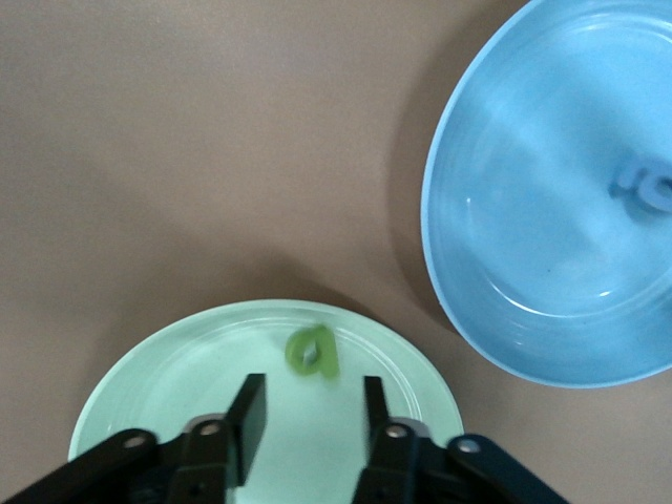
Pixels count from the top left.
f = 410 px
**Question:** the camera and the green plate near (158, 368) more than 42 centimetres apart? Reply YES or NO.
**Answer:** NO.

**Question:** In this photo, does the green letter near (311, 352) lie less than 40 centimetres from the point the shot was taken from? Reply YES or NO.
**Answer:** YES.

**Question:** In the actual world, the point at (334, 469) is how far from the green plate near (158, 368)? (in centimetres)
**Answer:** Approximately 12 centimetres.

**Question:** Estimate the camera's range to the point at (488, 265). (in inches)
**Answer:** Approximately 8 inches.

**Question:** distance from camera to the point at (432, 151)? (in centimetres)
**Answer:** Approximately 17 centimetres.

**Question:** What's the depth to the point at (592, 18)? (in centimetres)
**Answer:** Approximately 18 centimetres.

